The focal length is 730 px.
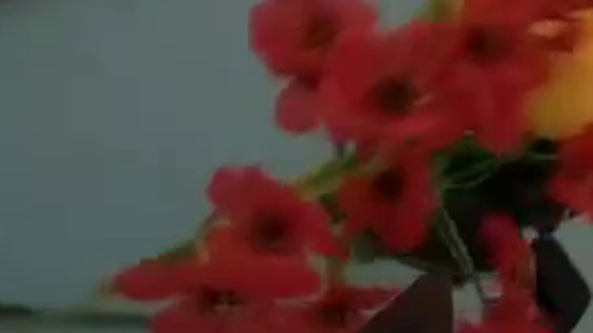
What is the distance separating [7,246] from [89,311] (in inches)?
2.19

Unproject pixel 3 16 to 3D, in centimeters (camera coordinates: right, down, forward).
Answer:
(-18.2, -9.6, 52.7)

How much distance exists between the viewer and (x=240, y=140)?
547 mm

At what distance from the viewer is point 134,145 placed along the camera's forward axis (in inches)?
20.14

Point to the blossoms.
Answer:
(465, 66)

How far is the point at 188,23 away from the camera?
0.590 metres

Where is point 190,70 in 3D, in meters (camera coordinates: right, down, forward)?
(-0.073, -0.070, 0.565)

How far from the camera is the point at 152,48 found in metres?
0.563

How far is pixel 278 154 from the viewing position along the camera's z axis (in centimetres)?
55.5

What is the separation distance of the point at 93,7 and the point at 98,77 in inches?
2.45

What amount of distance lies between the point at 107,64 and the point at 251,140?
10.7 cm

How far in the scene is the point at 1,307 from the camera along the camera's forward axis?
424 millimetres

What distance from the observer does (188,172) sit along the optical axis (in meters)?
0.515

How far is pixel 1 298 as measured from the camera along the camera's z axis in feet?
1.400
